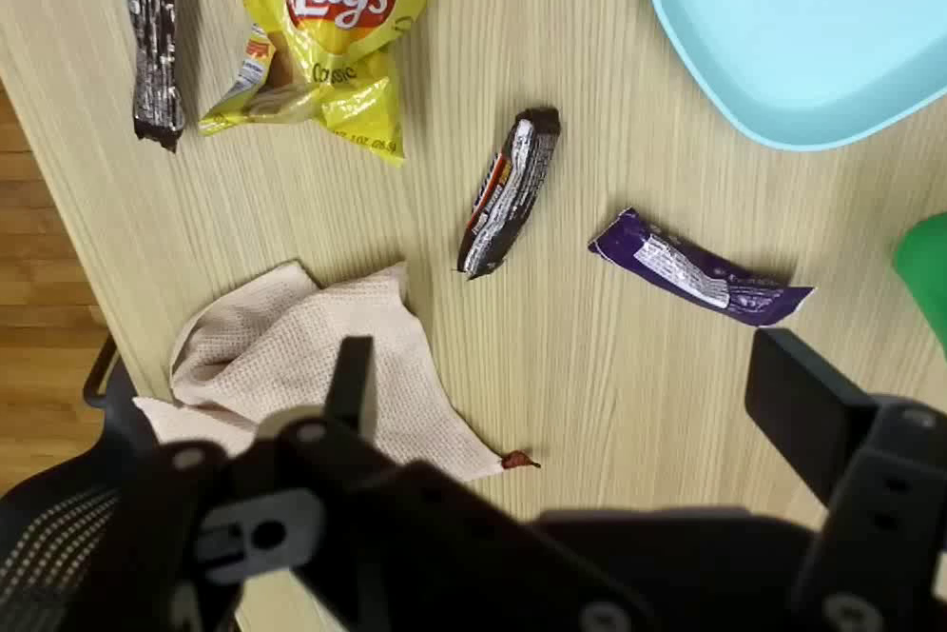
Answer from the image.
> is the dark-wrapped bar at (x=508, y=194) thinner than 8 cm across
yes
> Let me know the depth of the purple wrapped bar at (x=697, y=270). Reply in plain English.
Approximately 46.4 cm.
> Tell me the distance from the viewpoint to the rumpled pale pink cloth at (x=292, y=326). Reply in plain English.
I'd estimate 52.2 cm.
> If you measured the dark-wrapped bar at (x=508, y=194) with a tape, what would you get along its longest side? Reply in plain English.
close to 12.4 cm
